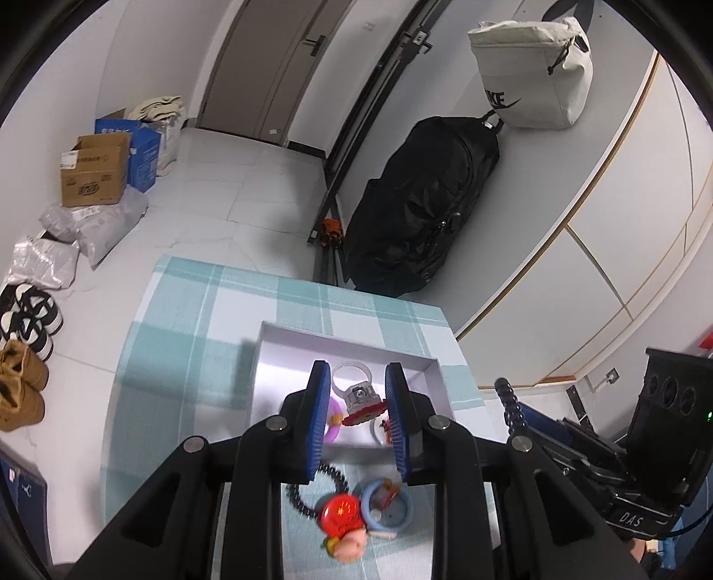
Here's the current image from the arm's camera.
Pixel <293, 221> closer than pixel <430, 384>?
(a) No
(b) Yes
a

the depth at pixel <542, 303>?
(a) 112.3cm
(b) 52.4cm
b

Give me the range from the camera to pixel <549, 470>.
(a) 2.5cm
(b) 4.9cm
b

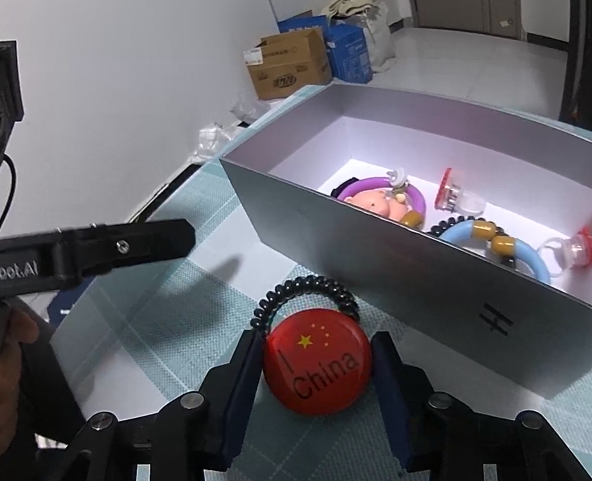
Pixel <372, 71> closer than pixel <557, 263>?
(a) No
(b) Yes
a

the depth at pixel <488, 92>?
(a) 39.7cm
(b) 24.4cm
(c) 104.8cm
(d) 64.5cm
c

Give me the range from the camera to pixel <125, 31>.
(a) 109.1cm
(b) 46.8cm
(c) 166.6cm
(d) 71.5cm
d

